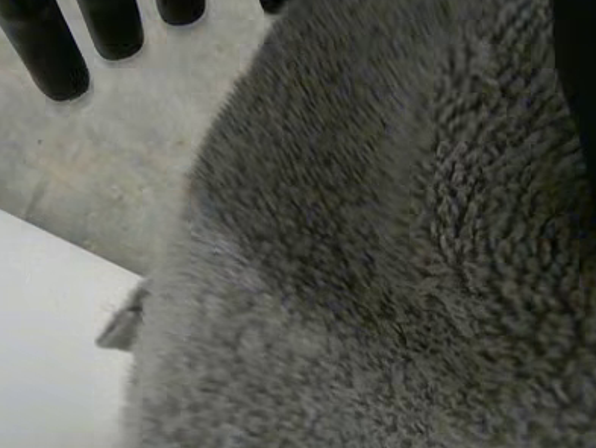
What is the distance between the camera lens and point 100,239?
0.50 meters

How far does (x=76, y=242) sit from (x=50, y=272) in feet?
0.32

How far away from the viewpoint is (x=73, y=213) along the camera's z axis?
1.599 ft

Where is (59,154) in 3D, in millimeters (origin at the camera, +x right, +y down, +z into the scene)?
(-191, -56, 474)

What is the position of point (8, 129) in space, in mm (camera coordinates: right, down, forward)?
(-226, -74, 459)

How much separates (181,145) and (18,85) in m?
0.13

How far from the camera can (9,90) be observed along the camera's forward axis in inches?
17.85

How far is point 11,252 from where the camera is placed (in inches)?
15.61

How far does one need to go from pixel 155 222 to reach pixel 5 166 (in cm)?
12.5

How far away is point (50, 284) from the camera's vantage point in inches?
14.95

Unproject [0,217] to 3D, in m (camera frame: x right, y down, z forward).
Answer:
(-0.222, -0.005, 0.440)

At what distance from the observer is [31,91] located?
0.46m

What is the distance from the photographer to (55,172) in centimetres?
47.6

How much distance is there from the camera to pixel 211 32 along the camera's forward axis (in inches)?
19.03

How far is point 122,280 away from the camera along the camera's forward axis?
45.9 cm
